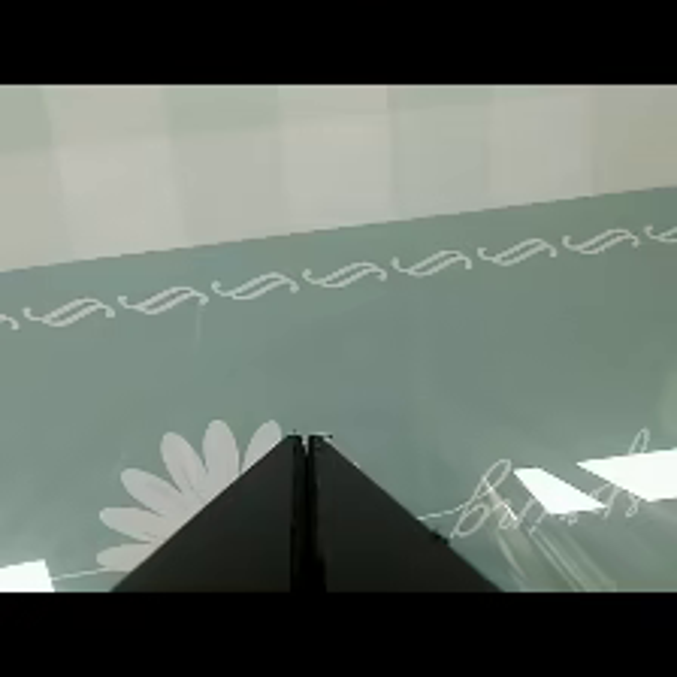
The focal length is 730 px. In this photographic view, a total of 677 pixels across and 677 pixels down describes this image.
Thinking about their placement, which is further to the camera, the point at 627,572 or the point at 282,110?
the point at 627,572

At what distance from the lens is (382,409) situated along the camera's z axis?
0.305 meters

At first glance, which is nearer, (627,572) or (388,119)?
(388,119)

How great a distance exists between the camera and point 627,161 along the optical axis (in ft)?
0.938

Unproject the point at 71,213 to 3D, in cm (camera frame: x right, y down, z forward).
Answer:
(-8.8, -4.9, 26.1)

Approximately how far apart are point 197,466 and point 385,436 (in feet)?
0.261

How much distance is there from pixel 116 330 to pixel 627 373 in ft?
0.710

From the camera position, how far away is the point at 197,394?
0.953 ft

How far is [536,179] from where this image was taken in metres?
0.283

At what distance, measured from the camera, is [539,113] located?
27.5cm

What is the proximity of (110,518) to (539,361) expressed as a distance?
7.57 inches

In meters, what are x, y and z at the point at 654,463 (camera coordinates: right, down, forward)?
(0.156, 0.052, 0.334)

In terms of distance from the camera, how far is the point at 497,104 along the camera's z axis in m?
0.271

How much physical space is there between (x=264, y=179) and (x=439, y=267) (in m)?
0.077

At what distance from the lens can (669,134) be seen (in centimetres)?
28.5

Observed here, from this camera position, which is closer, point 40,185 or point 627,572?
point 40,185

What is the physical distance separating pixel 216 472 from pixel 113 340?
0.231 ft

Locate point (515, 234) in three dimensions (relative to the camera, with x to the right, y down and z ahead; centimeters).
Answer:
(8.0, -4.6, 28.9)

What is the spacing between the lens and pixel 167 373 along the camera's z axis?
28.6 cm

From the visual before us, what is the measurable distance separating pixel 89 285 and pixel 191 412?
0.064 meters

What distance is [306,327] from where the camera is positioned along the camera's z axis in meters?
0.288
